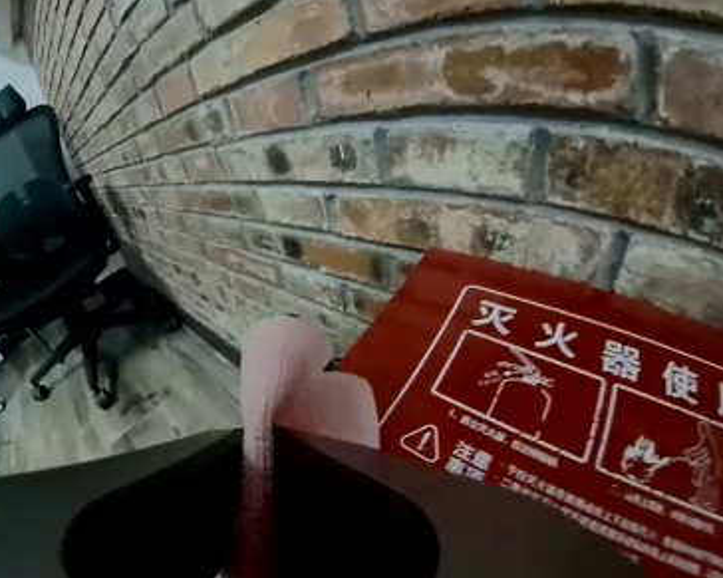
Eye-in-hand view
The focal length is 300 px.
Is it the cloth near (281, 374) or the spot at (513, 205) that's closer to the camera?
cloth near (281, 374)

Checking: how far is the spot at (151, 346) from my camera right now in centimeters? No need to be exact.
94

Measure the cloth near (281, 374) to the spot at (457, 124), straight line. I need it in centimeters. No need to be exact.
20

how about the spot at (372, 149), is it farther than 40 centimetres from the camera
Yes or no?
no

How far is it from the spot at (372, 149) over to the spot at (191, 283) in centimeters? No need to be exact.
67

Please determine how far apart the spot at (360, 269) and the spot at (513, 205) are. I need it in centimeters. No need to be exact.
17

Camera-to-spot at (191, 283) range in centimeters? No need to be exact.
72

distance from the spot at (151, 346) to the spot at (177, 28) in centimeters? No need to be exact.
106

